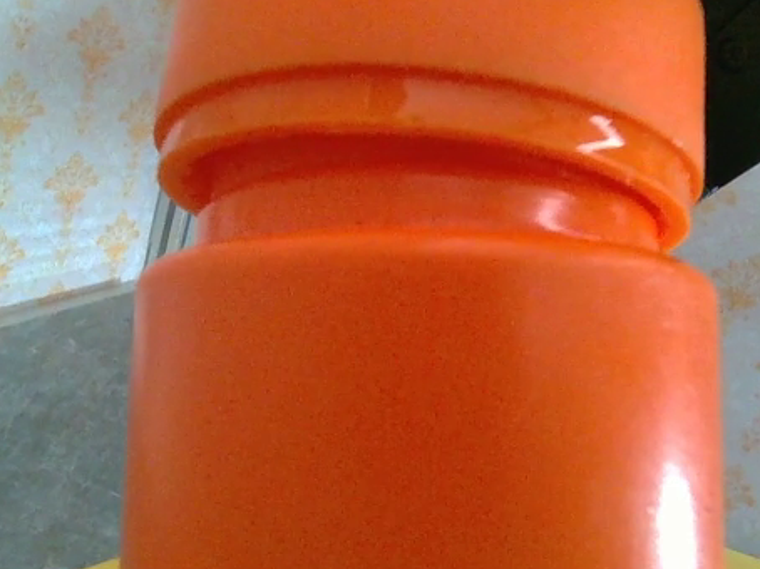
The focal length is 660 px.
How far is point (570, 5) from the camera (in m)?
0.051
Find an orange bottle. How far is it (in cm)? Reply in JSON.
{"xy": [424, 439], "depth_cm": 4.8}
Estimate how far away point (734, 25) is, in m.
0.117
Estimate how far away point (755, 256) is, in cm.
56.8
